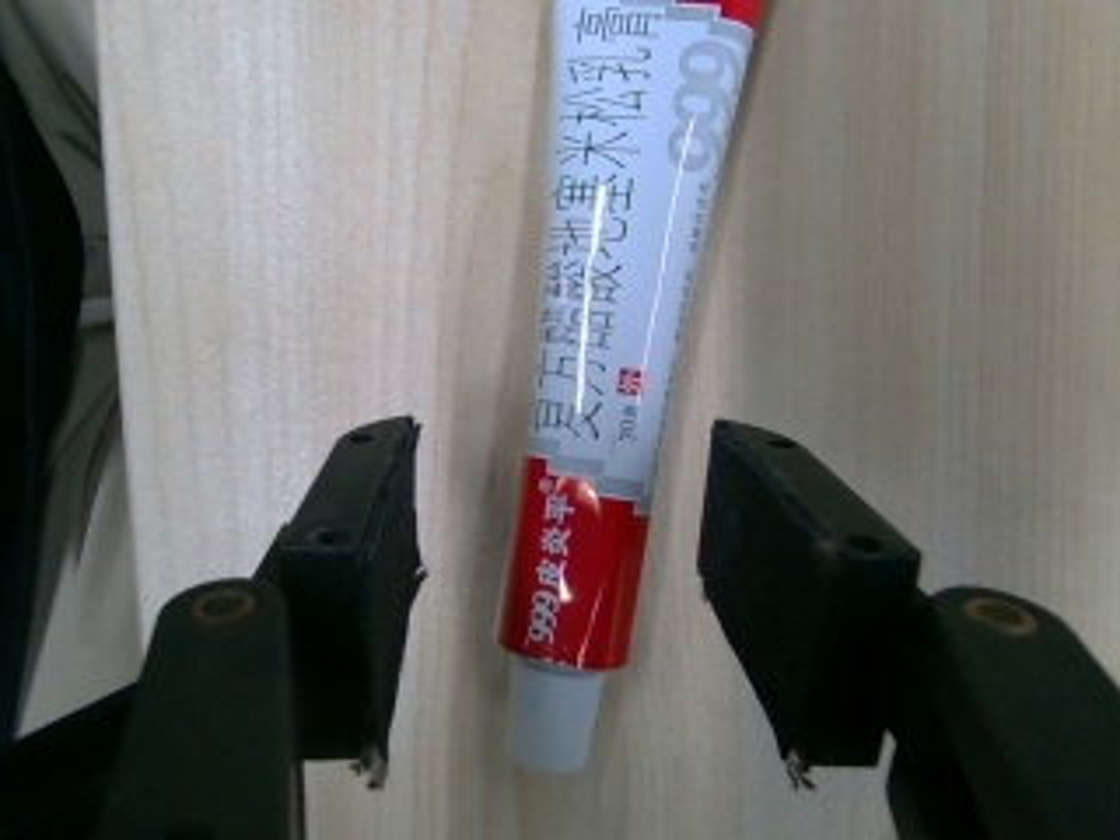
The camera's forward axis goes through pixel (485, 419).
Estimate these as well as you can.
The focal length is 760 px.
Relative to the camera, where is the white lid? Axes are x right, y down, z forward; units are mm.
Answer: (11, 41, 116)
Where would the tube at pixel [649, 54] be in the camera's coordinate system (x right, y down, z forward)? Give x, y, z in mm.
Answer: (25, -55, 114)
